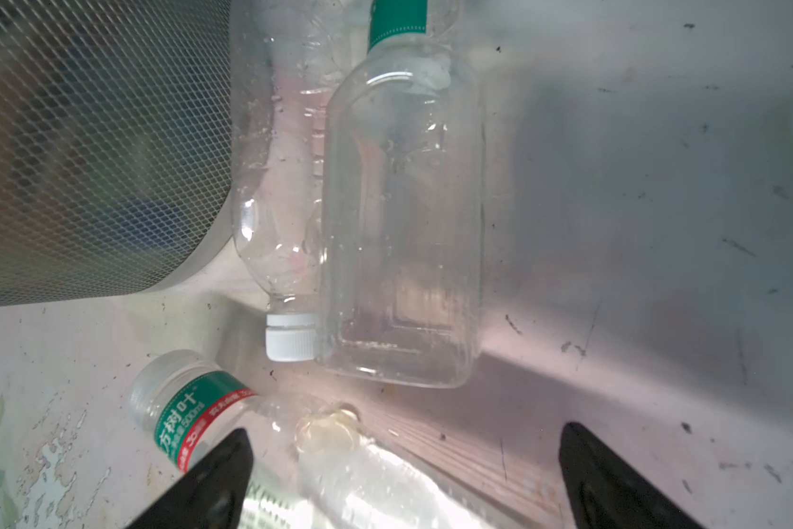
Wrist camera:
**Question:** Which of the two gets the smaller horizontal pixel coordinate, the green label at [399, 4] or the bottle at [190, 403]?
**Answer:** the bottle

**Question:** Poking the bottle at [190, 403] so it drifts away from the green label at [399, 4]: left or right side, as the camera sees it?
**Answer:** right

